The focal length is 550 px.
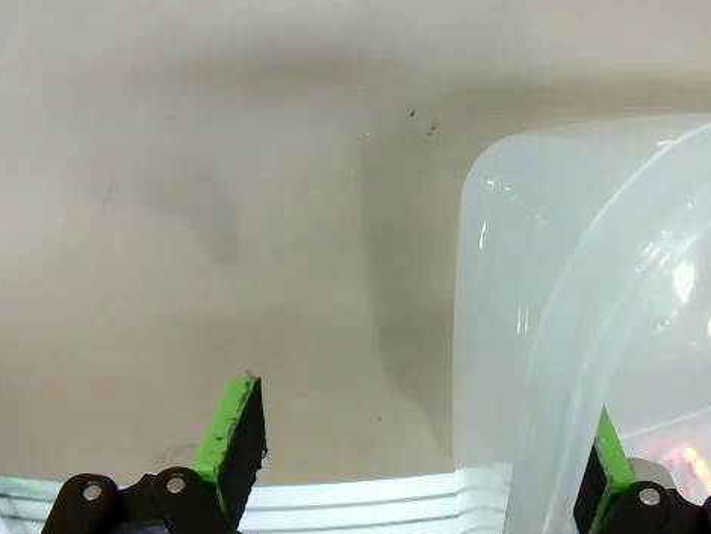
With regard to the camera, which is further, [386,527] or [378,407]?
[386,527]

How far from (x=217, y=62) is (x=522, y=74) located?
0.097m

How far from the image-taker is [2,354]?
0.627ft

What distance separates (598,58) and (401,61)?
0.225 ft

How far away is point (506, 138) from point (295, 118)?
6.9 cm

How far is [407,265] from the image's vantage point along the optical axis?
0.190m

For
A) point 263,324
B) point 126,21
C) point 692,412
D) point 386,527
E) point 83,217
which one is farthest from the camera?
point 386,527

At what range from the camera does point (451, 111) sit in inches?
6.66

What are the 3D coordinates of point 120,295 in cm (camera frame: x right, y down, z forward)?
(-8.5, 1.0, 18.5)

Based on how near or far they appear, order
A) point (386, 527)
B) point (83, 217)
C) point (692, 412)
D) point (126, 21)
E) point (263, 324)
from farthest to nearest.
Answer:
1. point (386, 527)
2. point (692, 412)
3. point (263, 324)
4. point (83, 217)
5. point (126, 21)

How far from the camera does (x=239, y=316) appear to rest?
193 millimetres

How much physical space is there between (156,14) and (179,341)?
114 mm

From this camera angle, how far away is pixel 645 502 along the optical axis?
0.291 ft

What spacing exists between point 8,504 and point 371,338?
43.1cm

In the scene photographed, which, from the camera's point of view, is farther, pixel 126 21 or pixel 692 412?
pixel 692 412

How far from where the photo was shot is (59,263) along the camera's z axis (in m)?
0.178

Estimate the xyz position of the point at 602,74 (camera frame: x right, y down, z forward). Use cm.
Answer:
(8.4, -6.6, 16.7)

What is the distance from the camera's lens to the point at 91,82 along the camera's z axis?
15.5cm

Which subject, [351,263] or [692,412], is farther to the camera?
[692,412]

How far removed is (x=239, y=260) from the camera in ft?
0.604

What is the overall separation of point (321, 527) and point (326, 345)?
0.318 m

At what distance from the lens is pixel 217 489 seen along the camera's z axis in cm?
9.9

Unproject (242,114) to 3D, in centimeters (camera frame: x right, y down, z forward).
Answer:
(-3.5, -4.7, 16.4)
